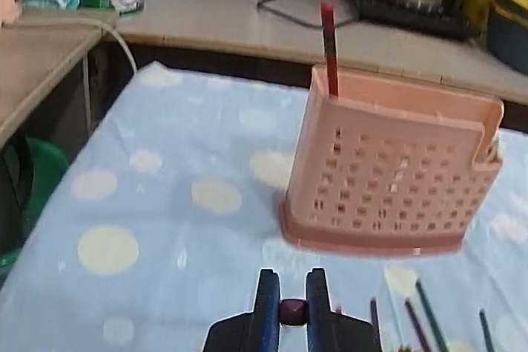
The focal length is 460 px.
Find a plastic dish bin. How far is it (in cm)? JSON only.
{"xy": [395, 168], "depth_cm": 35.7}
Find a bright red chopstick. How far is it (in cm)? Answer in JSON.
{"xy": [334, 74], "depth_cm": 30.9}
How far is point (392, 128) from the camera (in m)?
0.334
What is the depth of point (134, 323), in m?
0.306
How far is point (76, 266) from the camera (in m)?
0.334
